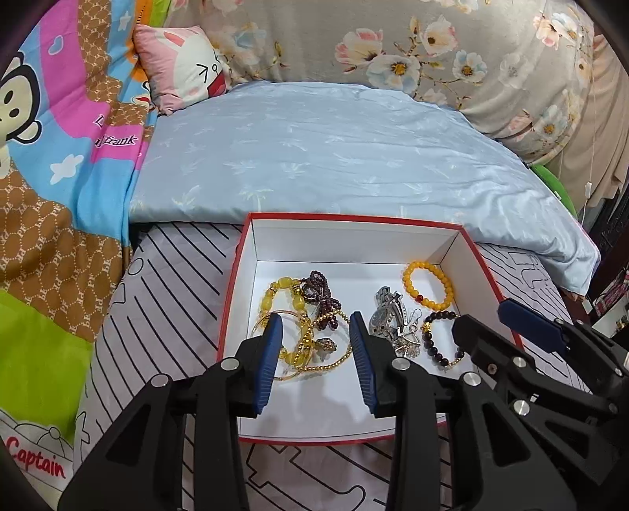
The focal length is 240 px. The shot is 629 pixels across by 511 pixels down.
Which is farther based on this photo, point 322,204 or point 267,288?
point 322,204

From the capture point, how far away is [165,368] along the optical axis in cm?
16.3

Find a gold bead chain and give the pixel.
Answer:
(315, 368)

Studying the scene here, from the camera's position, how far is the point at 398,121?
0.609 metres

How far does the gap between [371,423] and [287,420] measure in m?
0.065

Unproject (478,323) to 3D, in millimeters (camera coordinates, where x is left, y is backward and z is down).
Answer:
(-83, -99, 35)

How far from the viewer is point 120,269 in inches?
9.41

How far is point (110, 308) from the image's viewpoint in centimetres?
18.9

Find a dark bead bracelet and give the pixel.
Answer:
(429, 342)

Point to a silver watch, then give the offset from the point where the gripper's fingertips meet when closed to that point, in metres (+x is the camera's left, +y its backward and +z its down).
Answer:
(383, 315), offset (-0.065, -0.086, 0.021)

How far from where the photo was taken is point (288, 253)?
0.824 feet

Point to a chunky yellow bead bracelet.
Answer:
(285, 284)

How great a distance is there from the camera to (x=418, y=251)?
0.845ft

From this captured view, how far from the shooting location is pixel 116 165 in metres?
0.263

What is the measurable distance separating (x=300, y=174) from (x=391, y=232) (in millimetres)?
154

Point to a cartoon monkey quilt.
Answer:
[59, 177]

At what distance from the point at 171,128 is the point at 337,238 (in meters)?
0.492

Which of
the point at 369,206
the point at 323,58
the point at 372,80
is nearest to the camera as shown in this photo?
the point at 369,206

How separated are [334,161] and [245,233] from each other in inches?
8.73

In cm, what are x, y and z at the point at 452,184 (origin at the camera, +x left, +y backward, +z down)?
(-23.9, -36.0, -12.2)

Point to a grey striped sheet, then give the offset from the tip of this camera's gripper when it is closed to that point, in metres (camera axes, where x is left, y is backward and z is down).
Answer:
(165, 283), offset (0.159, -0.091, -0.005)

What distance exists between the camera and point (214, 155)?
34.0cm

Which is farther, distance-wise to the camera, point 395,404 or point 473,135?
point 473,135
